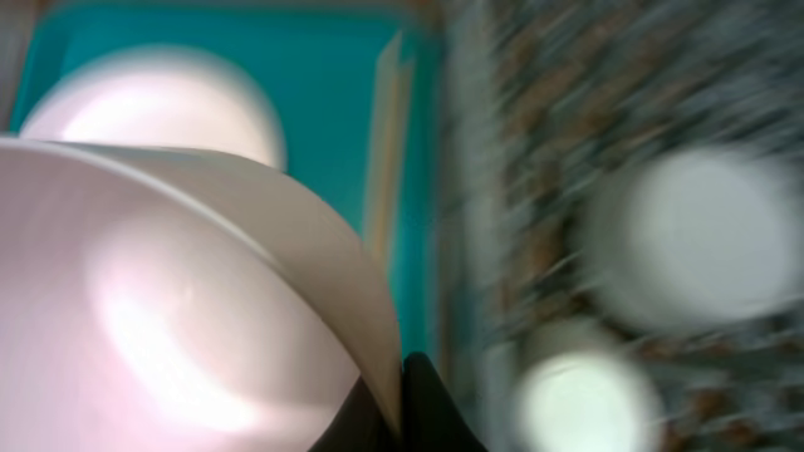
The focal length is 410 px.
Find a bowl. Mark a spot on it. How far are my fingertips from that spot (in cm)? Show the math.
Where the fingertips would meet: pixel (397, 374), depth: about 9.5 cm
Bowl: pixel (697, 239), depth: about 22.0 cm
Forward = object depth - fingertip depth = 22.0 - 9.5 = 12.5 cm
Right of the fingertips: about 16.3 cm
Down from the fingertips: about -2.7 cm
Straight-line distance = sqrt(forward^2 + right^2 + down^2) = sqrt(12.5^2 + 16.3^2 + (-2.7)^2) = 20.7 cm
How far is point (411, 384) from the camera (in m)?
0.075
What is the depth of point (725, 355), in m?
0.288
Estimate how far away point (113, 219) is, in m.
0.098
